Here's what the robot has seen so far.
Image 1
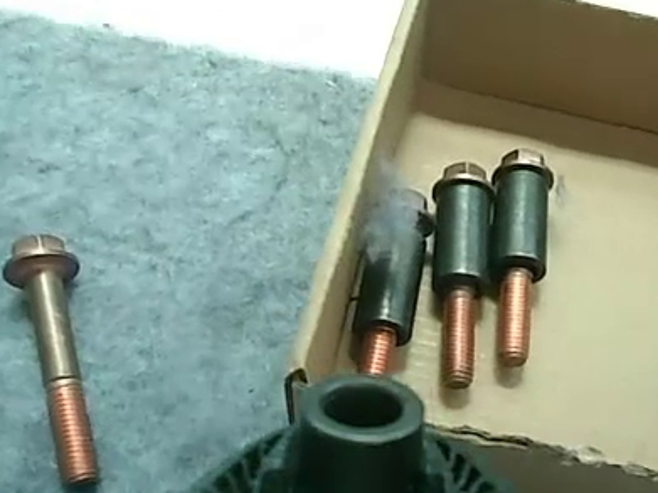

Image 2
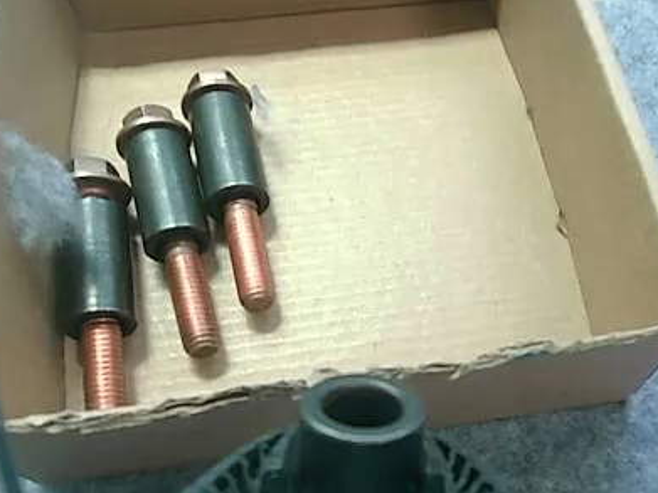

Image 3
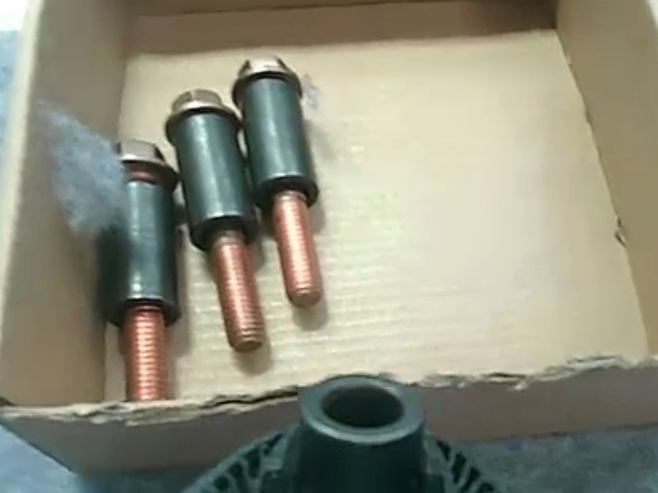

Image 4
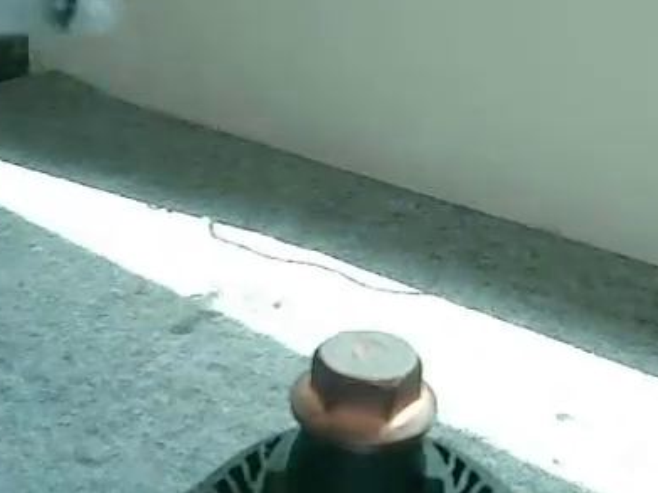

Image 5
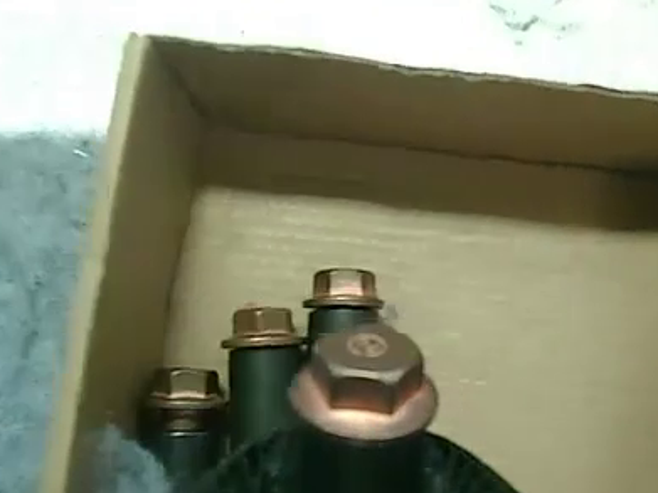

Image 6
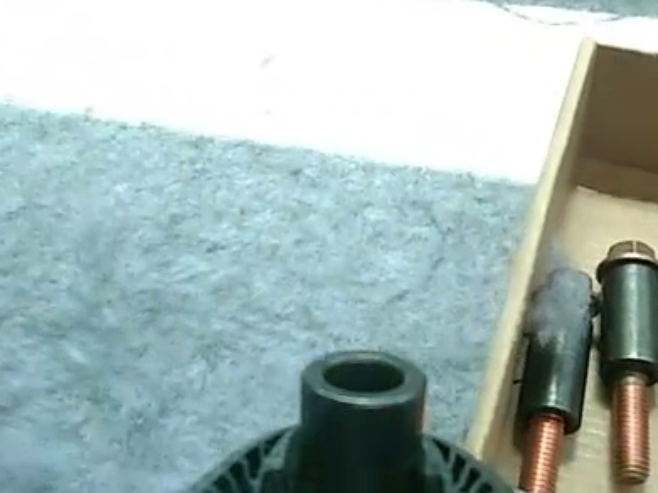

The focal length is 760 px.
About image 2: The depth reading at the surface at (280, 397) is one hundred forty-eight millimetres.
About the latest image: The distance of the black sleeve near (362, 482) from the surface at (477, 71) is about two hundred thirty-eight millimetres.
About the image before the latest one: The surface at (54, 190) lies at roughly two hundred twelve millimetres from the camera.
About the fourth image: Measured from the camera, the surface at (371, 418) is one hundred five millimetres away.
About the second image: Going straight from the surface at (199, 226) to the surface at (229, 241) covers nine millimetres.
